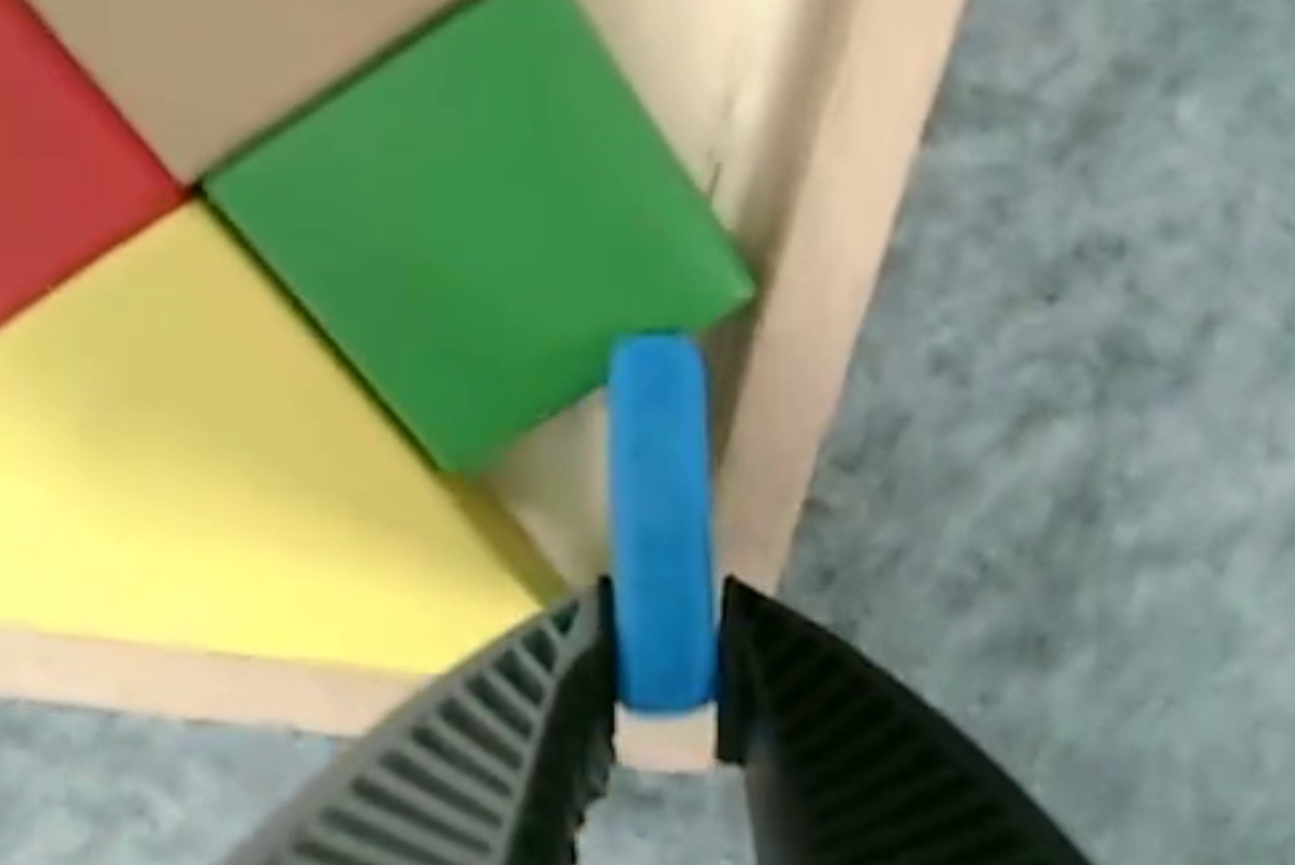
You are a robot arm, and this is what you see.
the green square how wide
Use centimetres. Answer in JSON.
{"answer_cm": 3.2}
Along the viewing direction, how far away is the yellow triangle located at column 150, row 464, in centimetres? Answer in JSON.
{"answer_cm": 10.6}
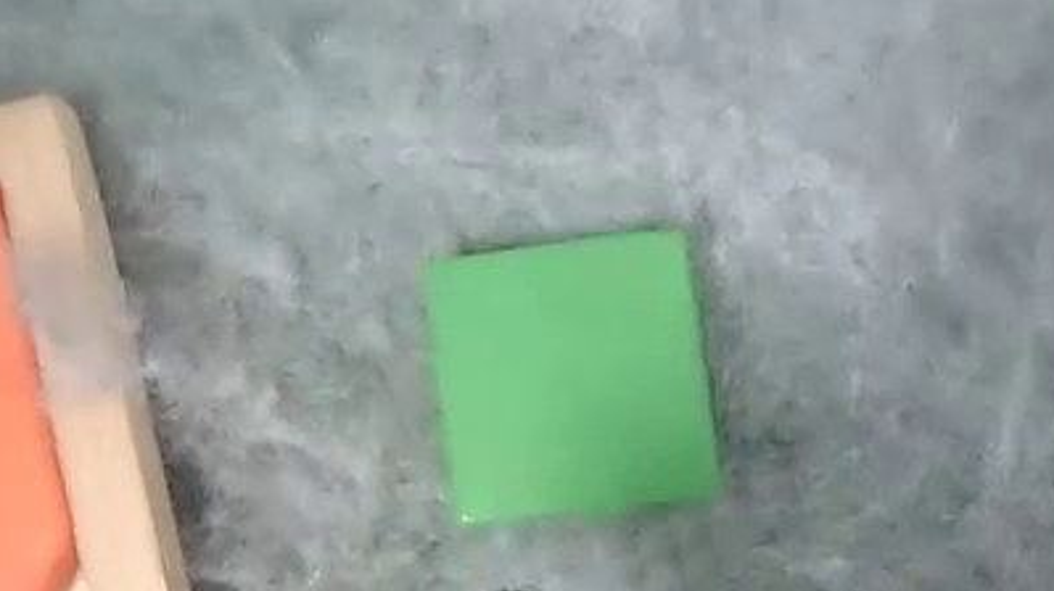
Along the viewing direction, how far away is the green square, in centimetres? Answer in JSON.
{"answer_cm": 15.8}
